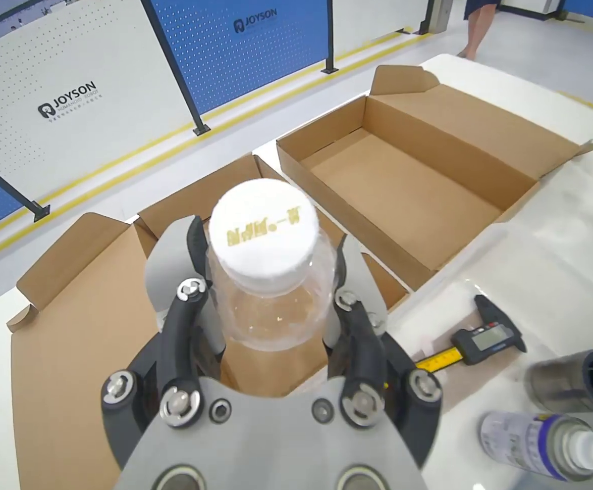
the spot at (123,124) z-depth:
171.5 cm
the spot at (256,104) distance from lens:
224.0 cm
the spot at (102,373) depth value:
25.6 cm
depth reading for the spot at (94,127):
160.4 cm
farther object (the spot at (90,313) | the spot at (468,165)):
The spot at (468,165)
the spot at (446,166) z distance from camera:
40.8 cm
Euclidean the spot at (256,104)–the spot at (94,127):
136.3 cm
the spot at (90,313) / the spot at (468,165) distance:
58.7 cm
